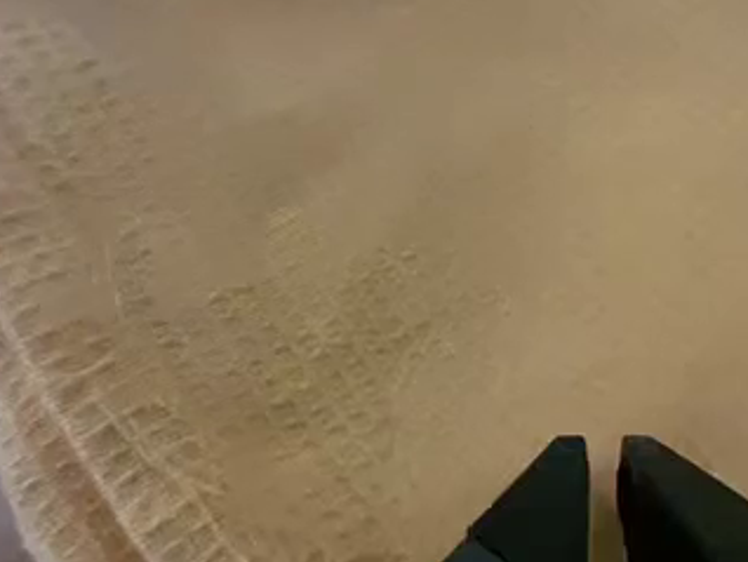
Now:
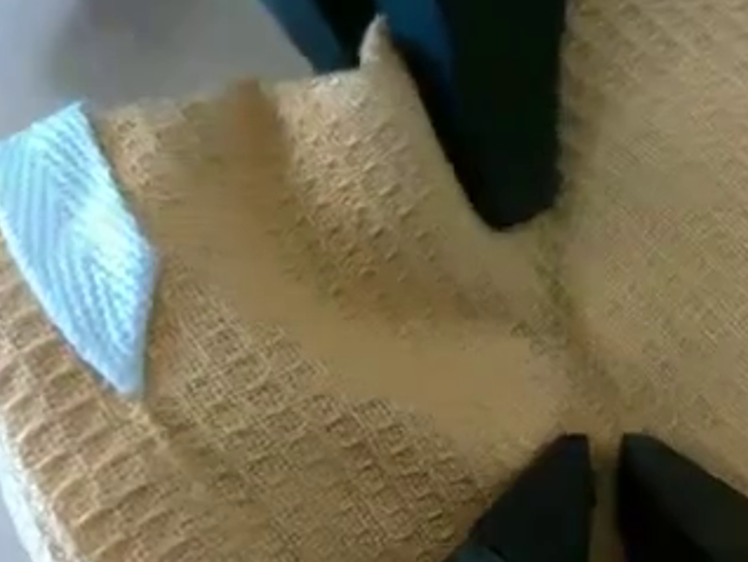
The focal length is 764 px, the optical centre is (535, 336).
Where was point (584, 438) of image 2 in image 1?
on the gripper
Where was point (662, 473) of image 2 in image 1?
on the gripper
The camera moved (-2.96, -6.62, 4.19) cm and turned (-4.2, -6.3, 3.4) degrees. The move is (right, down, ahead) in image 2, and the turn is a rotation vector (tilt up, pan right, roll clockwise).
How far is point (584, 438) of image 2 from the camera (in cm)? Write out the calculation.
Match in image 1: it moves with the camera, so can't triangulate
Estimated depth ≈ 10.4 cm
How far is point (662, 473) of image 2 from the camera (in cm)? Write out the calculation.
Match in image 1: it moves with the camera, so can't triangulate
Estimated depth ≈ 9.0 cm
